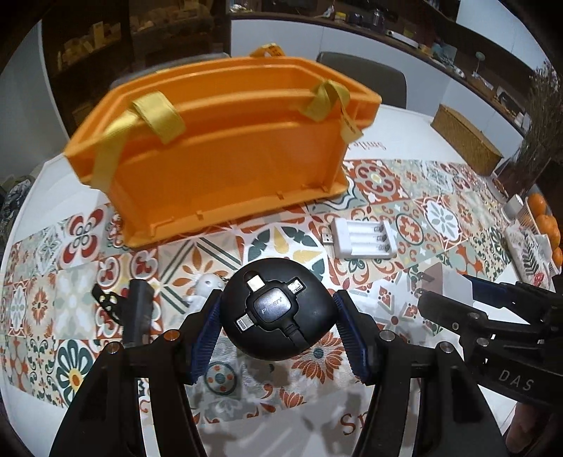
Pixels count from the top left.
Which is further into the scene, the orange bin near <225, 158> or the surface at <417, 133>? The surface at <417, 133> is deeper.
Find which of the black clip near <135, 311> and the surface at <428, 161> lies farther from the camera. The surface at <428, 161> is further away.
Quick check: how far is the black clip near <135, 311> from the surface at <428, 161>? Straight line: 0.570 metres.
camera to the surface at <411, 234> distance pls Around 0.261 metres.
